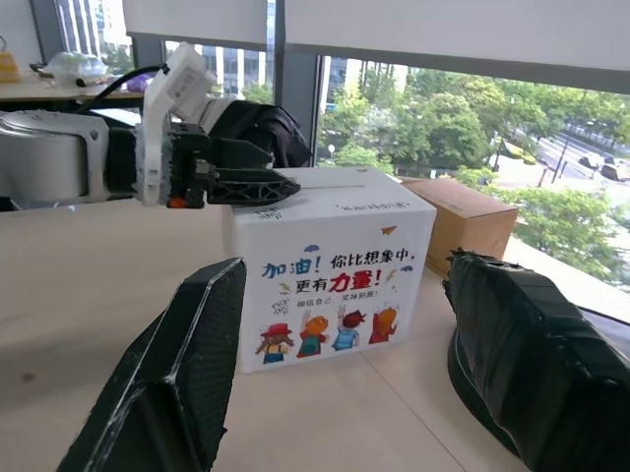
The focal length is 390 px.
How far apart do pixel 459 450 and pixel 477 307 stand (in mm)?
227

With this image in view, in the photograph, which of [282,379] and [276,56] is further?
[276,56]

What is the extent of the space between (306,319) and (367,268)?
0.200 ft

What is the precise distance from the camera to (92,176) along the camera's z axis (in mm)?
252

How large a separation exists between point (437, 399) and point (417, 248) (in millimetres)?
116

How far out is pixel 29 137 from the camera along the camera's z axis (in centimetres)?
22.3

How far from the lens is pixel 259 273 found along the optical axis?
0.910ft

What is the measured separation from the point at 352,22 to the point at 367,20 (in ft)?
0.16

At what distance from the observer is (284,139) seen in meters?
0.94

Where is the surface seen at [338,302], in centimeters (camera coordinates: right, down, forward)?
(2.4, 5.2, 30.3)

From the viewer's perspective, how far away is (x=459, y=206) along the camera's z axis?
0.47 meters

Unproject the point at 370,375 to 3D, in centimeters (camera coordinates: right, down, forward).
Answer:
(5.0, 11.1, 30.9)

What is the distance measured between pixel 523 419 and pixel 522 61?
0.55 m

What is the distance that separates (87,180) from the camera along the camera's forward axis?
25.2 cm

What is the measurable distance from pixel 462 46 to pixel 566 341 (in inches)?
25.77

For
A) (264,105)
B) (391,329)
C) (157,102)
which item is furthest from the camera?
(264,105)

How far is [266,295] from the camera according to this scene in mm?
285

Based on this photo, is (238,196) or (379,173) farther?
(379,173)

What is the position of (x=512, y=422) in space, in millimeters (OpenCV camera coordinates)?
(38, 35, 71)

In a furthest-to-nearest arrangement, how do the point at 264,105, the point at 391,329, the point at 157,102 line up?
the point at 264,105
the point at 391,329
the point at 157,102

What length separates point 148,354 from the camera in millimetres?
63

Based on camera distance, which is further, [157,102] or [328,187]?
[328,187]

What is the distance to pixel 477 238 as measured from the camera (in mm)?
466
